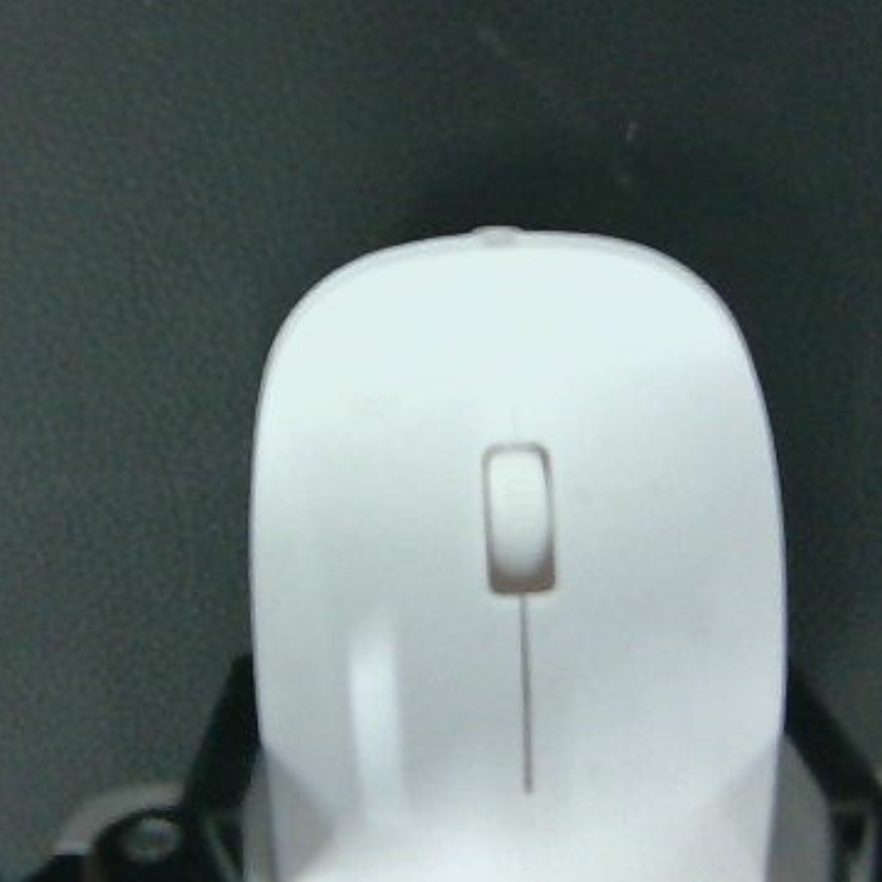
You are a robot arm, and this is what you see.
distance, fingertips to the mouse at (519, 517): 51 millimetres
